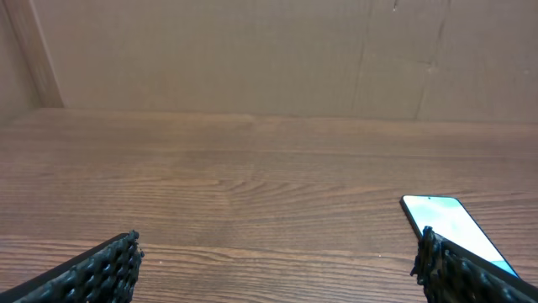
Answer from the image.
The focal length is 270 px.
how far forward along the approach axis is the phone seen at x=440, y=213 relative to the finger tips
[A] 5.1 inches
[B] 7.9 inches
B
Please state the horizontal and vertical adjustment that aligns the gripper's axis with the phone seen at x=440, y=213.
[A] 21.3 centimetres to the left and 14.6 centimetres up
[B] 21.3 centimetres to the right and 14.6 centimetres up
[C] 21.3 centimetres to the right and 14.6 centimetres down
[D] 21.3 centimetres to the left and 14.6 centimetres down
C
